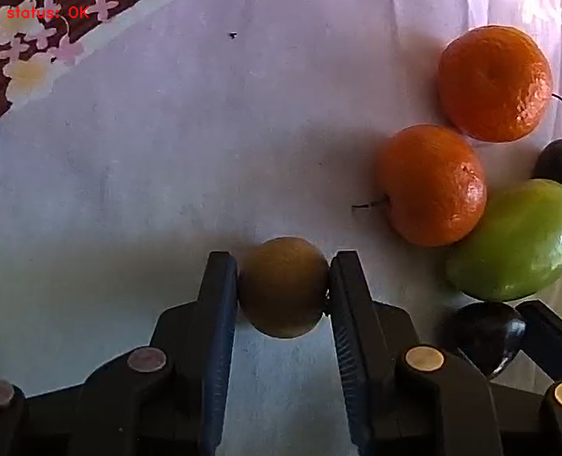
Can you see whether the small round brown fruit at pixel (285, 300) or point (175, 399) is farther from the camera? The small round brown fruit at pixel (285, 300)
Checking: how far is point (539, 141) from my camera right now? 17.3 cm
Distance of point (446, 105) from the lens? 15.5 cm
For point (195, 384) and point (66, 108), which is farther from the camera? Point (66, 108)
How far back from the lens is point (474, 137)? 15.7 cm
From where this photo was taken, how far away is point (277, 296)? 12.3 cm
